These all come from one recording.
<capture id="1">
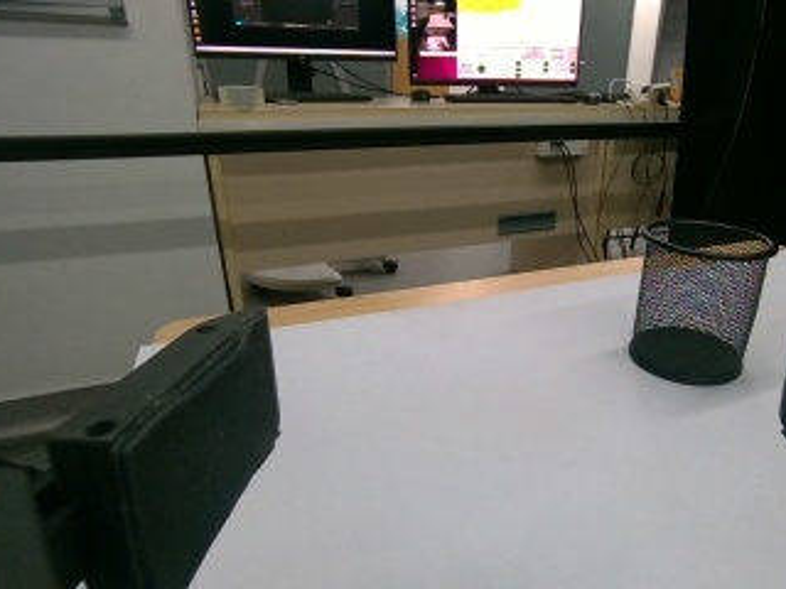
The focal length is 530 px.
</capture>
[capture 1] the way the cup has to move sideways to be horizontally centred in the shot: left.
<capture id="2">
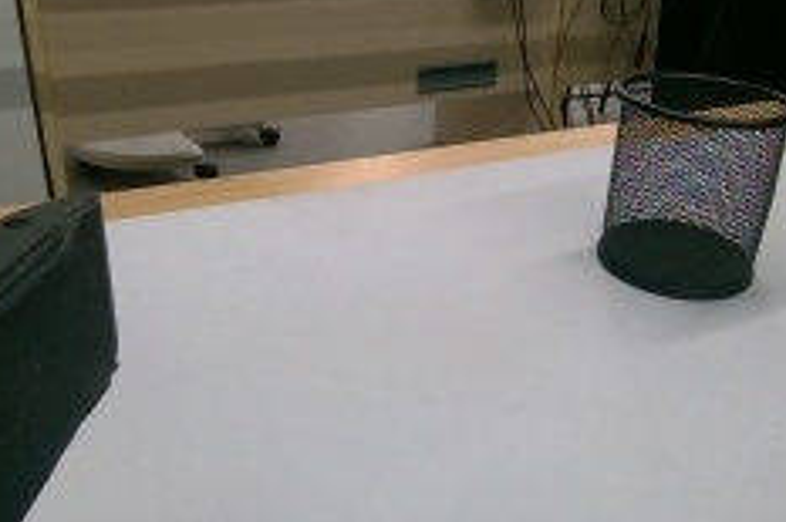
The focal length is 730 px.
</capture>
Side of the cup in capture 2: right.
